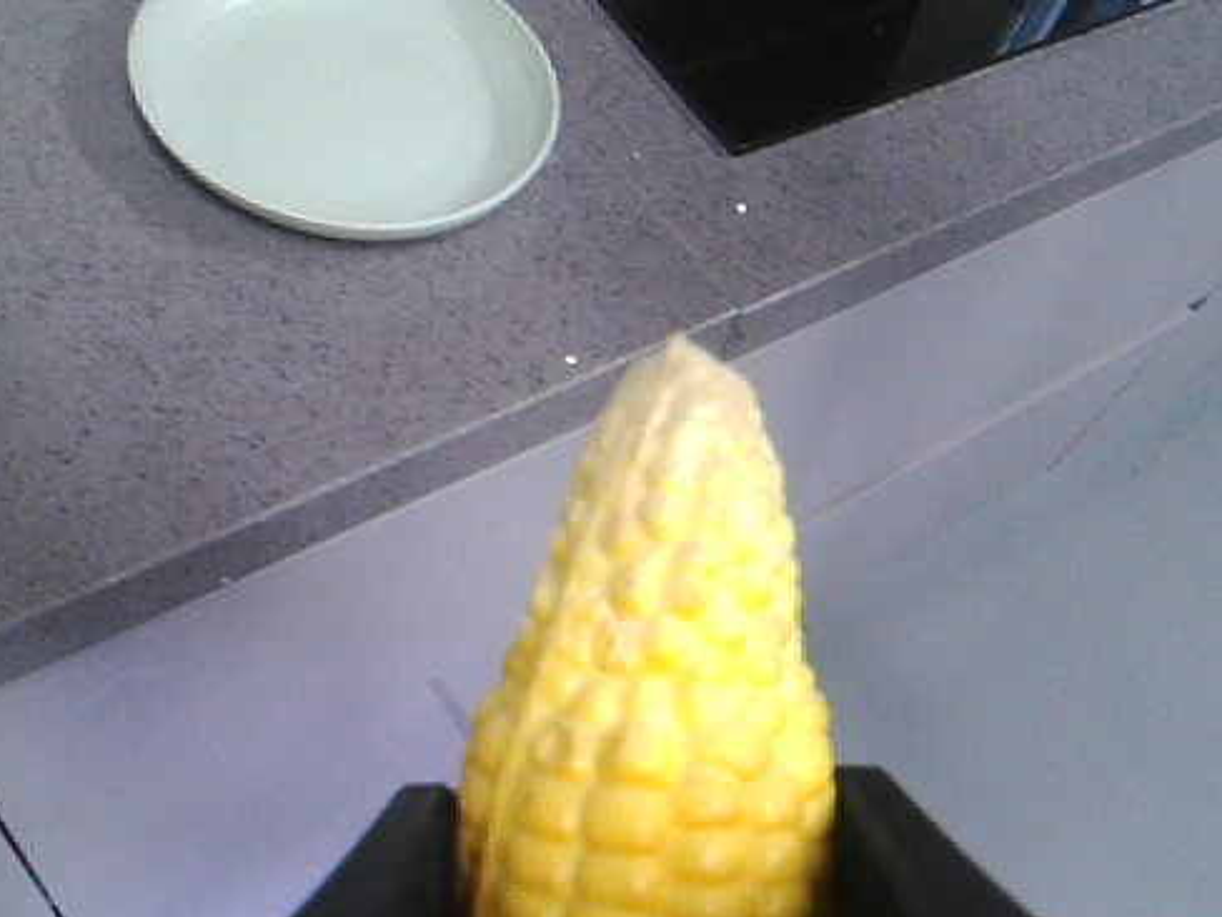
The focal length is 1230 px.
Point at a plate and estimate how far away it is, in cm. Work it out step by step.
Pixel: (346, 119)
Opposite edges: (148, 120), (557, 120)
Span in the image = 557 - 148 = 409 px
Actual span ≈ 18.4 cm
Depth = focal length * actual span / span in the image = 1230 * 18.4 / 409 = 55.3 cm
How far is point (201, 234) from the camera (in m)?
0.547
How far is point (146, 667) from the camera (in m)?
0.554
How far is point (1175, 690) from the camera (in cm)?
159.8
